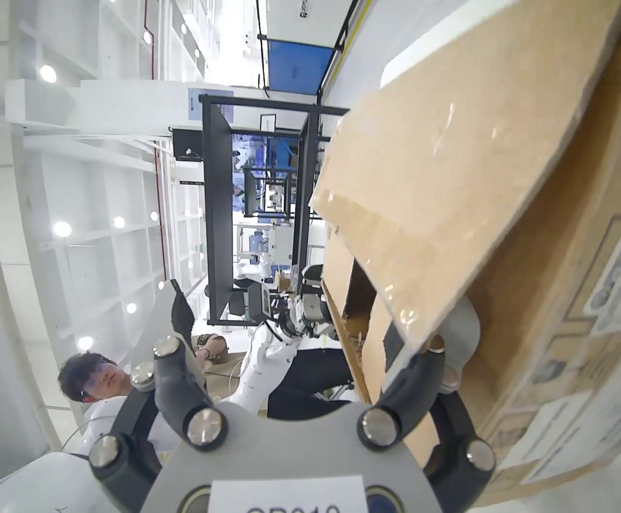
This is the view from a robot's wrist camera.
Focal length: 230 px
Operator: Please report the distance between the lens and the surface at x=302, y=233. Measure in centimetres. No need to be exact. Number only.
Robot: 81
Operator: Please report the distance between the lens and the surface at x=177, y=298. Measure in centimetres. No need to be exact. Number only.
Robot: 10
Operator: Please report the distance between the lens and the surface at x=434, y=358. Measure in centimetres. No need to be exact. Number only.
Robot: 7
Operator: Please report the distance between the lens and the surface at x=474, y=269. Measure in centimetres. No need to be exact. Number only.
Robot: 7
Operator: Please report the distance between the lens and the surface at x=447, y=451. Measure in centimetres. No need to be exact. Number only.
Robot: 7
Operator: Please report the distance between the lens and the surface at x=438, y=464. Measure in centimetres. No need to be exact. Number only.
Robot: 6
